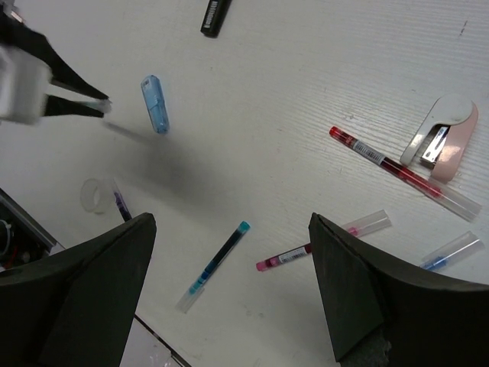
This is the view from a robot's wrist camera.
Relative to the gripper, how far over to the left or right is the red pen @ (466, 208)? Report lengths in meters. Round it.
right by 0.19 m
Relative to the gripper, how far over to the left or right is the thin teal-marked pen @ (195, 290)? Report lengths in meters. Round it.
left by 0.05 m
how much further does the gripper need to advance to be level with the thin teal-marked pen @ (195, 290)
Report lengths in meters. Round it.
0.05 m
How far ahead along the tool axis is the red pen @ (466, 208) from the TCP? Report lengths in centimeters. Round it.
6 cm
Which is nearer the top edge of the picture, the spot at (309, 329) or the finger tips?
the finger tips
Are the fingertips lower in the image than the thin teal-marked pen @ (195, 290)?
no
